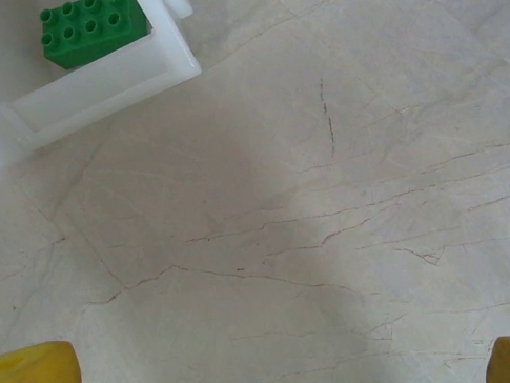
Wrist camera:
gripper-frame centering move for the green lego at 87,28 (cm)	left 11.7, then up 5.9
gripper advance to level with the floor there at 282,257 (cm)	12.4
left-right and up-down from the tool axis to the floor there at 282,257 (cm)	right 0.2, then down 5.3
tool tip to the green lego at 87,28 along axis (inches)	8.0
